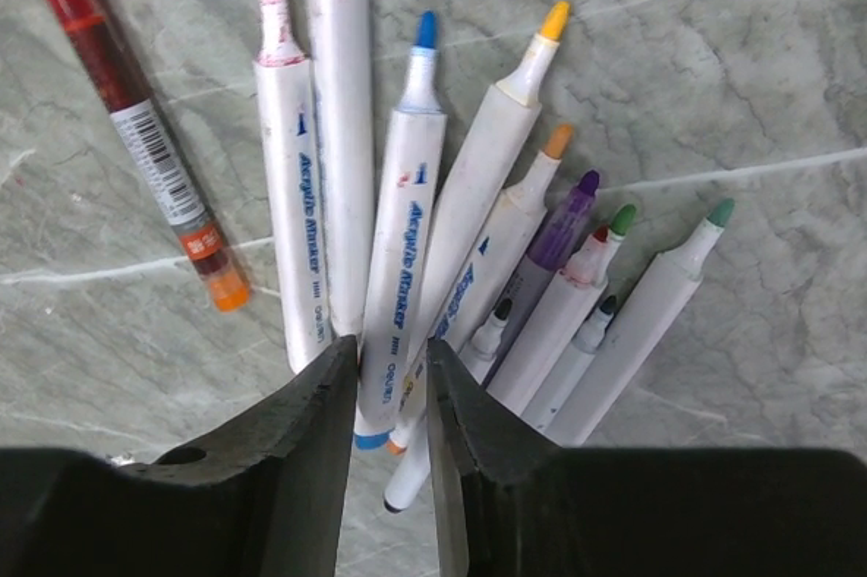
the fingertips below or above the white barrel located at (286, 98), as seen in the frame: below
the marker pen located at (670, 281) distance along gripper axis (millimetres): 11
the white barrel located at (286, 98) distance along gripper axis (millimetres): 30
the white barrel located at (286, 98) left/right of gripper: left
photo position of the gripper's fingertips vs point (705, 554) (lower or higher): higher
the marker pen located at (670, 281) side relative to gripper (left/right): right
